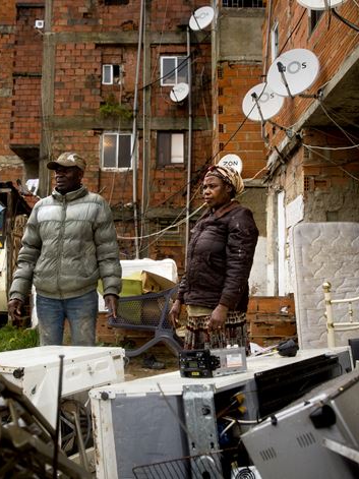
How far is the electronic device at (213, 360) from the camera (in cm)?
214.1
